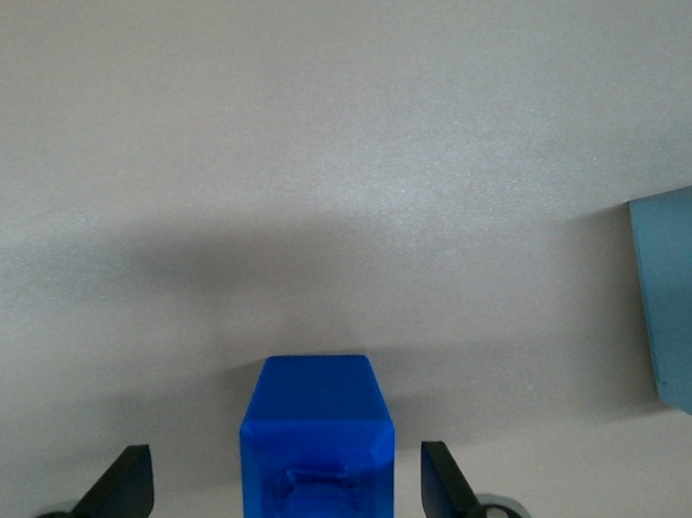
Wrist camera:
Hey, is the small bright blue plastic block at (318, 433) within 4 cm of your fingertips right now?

Yes.

